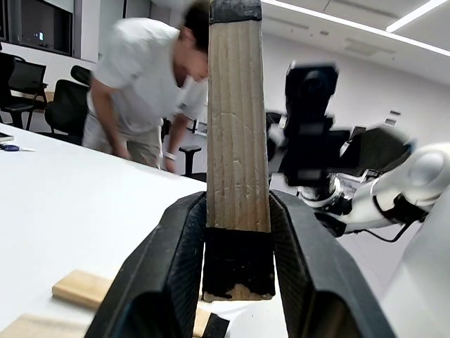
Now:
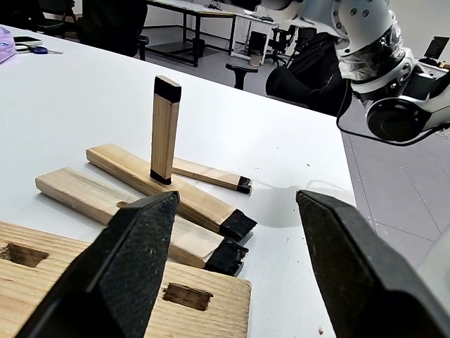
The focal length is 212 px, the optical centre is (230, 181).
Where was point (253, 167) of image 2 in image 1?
hidden
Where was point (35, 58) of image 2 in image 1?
[6, 156]
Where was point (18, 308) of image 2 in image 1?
out of view
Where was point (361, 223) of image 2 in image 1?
on the gripper
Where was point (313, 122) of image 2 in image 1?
hidden
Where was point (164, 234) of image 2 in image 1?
on the gripper
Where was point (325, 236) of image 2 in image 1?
on the gripper
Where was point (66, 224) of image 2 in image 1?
out of view
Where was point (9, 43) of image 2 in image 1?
out of view
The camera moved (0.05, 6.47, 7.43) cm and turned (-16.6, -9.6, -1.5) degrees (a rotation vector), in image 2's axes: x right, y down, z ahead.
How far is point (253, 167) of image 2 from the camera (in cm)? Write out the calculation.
Same point in image 1: hidden, so can't triangulate
Depth by eye ≈ 36.2 cm
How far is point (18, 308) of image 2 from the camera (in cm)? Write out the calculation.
Same point in image 1: out of view, so can't triangulate
Depth by eye ≈ 14.0 cm
